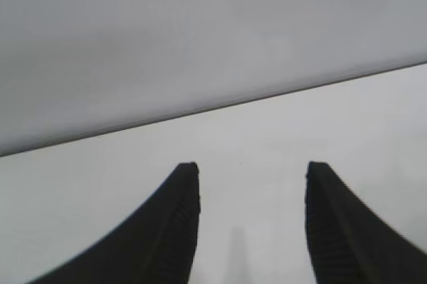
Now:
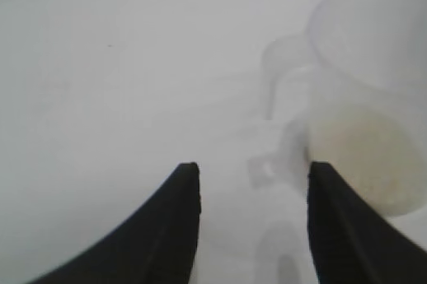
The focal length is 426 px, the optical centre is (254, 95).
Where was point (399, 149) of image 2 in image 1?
out of view
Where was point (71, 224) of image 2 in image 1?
out of view
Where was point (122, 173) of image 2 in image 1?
out of view
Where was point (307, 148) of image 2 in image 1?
out of view
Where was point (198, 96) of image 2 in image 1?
out of view
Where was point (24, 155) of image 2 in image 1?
out of view
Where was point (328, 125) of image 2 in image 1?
out of view
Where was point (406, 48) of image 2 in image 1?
out of view
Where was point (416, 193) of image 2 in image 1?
out of view
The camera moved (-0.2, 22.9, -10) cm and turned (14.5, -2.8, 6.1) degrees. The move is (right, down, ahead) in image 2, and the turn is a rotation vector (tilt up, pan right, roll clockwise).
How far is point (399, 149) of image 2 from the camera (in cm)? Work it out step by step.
In image 1: out of view, so can't triangulate
Depth by eye ≈ 21.5 cm
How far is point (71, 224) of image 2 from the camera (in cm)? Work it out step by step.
In image 1: out of view, so can't triangulate
Depth by eye ≈ 19.1 cm
